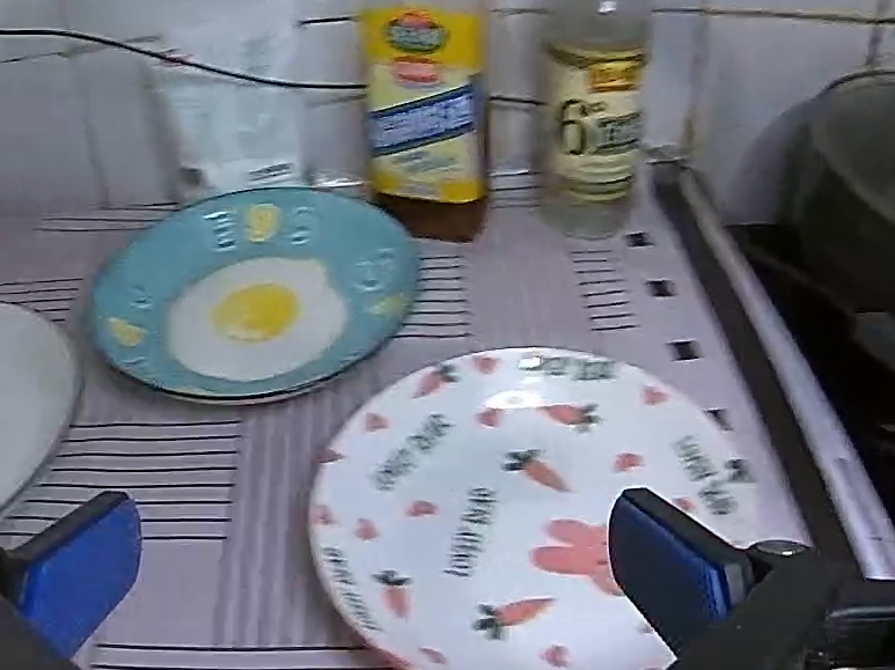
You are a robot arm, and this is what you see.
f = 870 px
Which way should the gripper drift, left or right, to bump into the blue egg-print plate at 271,288?
A: left
B: right
A
Which side of the image centre is crowded by the blue egg-print plate at 271,288, left or right?
A: left
B: right
A
